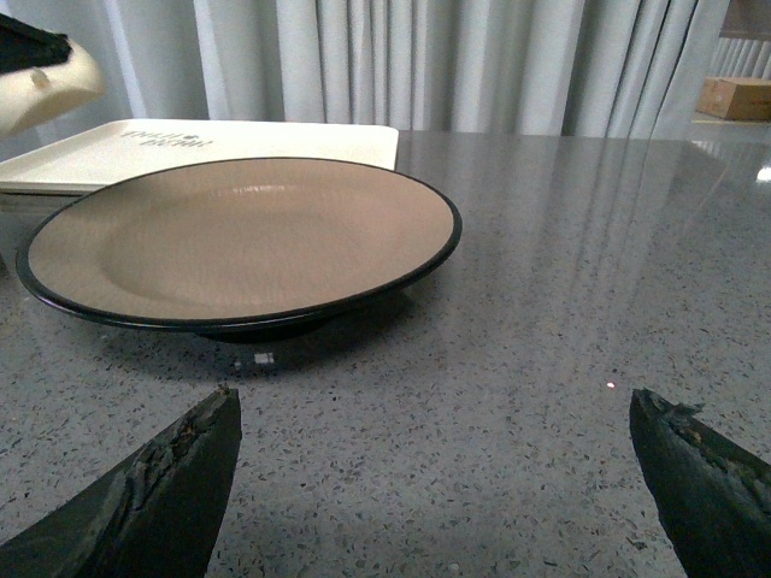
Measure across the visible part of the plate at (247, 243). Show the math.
True size ~ 20.4 cm
Edges: (17, 262), (460, 229)
Apparent size = sqrt((460 - 17)**2 + (262 - 229)**2) = 444 px
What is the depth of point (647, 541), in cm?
15.4
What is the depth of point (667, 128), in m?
0.674
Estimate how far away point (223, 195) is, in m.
0.331
